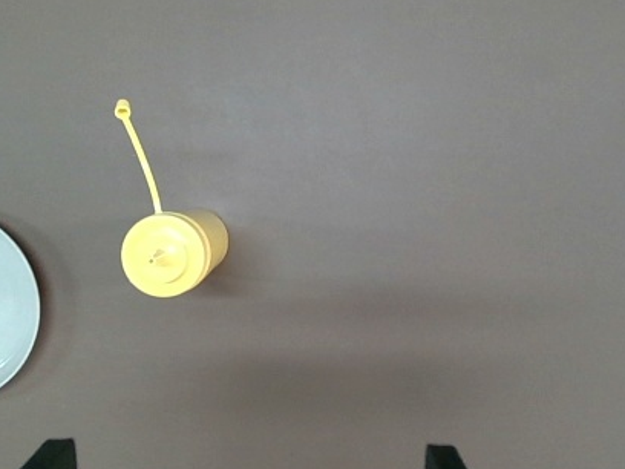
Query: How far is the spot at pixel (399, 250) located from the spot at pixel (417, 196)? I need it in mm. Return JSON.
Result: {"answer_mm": 56}
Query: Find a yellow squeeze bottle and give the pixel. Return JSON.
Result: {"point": [170, 252]}
